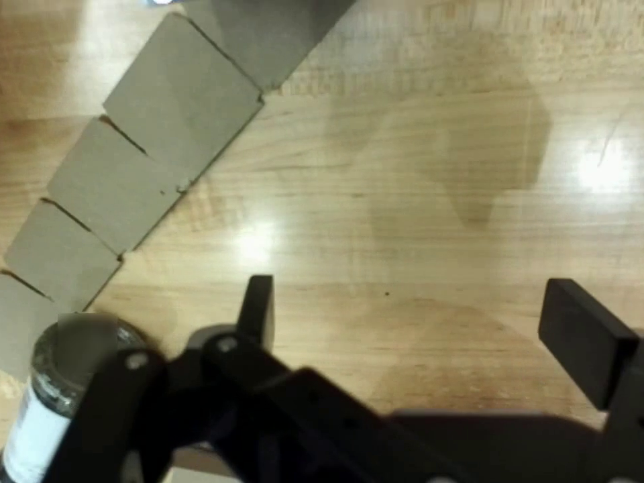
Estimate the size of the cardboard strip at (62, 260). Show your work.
True size ≈ 4.4 cm
Opposite edges: (21, 229), (100, 289)
Size in the image = √((100 - 21)² + (289 - 229)²) = 99 px
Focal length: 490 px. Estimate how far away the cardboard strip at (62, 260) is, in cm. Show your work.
Depth = focal length · true size / size in the image = 490 · 4.4 / 99 = 21.8 cm
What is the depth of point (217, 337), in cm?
11.4
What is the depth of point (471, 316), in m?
0.213
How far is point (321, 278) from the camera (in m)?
0.214
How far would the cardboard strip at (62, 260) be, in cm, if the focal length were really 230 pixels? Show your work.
Depth = focal length · true size / size in the image = 230 · 4.4 / 99 = 10.2 cm
